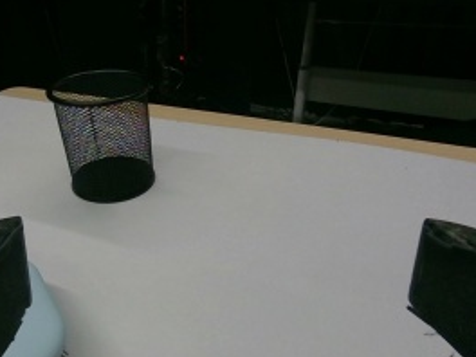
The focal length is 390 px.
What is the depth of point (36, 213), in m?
0.35
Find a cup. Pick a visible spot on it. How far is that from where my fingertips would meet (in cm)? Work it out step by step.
Where the fingertips would meet: pixel (214, 227), depth ≈ 11.2 cm
Cup: pixel (123, 150), depth ≈ 33.8 cm
Forward = object depth − fingertip depth = 33.8 − 11.2 = 22.6 cm
Right of the fingertips ≈ -6.0 cm
Down from the fingertips ≈ -5.3 cm
Straight-line distance = √(forward² + right² + down²) = √(22.6² + (-6.0)² + (-5.3)²) = 24.0 cm
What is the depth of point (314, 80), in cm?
164.8
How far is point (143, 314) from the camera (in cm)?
25.2
